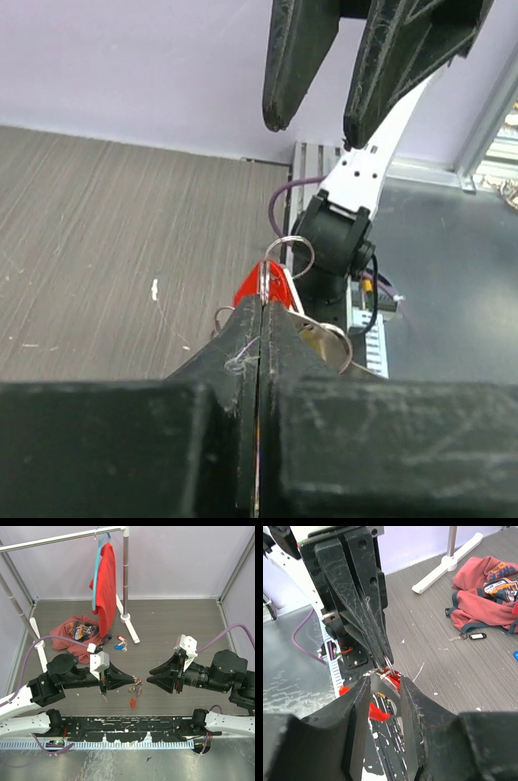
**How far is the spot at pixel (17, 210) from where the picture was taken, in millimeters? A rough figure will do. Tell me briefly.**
That's 622 millimetres.

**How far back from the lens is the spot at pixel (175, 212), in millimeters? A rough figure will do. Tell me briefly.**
Somewhere near 651 millimetres.

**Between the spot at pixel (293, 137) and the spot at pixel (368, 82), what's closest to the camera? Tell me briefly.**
Closer: the spot at pixel (368, 82)

